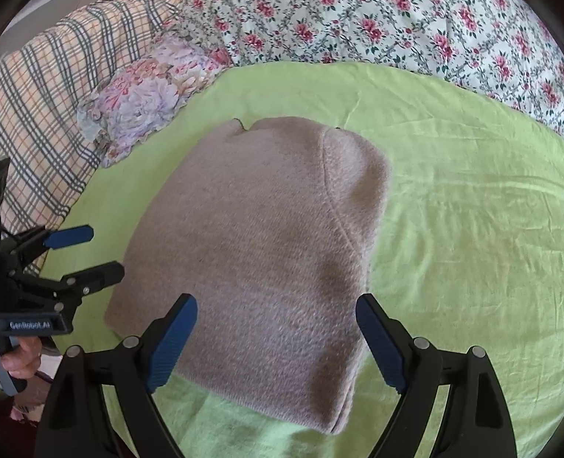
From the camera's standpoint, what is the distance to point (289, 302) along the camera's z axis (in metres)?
0.138

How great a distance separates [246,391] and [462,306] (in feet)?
0.593

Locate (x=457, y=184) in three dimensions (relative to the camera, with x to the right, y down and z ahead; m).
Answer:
(0.220, -0.058, 0.220)

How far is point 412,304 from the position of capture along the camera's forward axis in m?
0.158

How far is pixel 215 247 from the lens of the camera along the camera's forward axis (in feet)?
0.513

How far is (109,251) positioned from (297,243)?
0.861ft

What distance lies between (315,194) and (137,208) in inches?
10.35

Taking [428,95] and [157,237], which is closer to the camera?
[157,237]

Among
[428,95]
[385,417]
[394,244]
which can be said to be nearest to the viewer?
[385,417]

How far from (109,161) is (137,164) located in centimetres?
13.4

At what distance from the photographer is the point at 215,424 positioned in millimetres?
122

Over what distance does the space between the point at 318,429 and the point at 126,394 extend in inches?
4.71

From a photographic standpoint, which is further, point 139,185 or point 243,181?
point 139,185

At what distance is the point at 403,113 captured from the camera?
0.288 meters

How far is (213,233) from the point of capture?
161mm

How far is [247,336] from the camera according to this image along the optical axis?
13.4cm

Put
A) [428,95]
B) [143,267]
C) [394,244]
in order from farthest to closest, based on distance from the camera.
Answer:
[428,95] → [394,244] → [143,267]

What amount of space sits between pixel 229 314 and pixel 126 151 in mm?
483

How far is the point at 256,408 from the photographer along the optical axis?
0.114m

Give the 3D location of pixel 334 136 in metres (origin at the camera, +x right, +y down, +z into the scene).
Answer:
(0.054, -0.095, 0.217)

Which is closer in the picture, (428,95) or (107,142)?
(428,95)

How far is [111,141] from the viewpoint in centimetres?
42.1

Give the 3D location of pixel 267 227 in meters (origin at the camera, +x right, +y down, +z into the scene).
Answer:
(-0.011, -0.001, 0.162)
